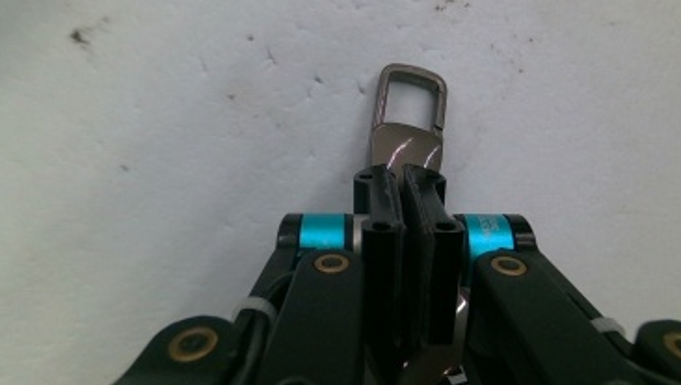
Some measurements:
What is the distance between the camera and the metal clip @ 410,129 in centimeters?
10 cm

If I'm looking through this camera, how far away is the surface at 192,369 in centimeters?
5 cm

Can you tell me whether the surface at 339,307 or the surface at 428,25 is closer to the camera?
the surface at 339,307

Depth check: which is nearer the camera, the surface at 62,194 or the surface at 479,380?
the surface at 479,380

